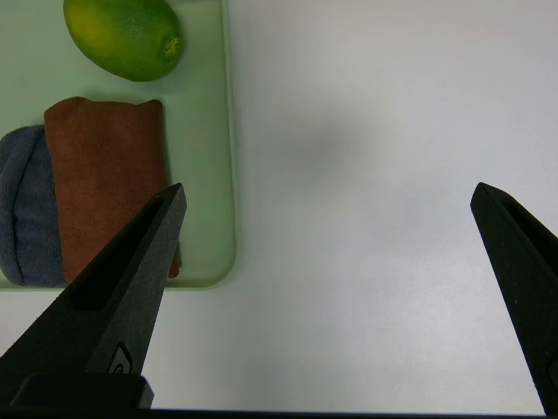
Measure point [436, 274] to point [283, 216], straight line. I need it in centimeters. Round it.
12 cm
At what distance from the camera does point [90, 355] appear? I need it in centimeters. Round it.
7 cm
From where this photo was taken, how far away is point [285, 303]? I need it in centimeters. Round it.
30 cm
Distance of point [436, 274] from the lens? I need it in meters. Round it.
0.28 m
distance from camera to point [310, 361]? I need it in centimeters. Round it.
30 cm
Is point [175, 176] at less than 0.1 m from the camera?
no
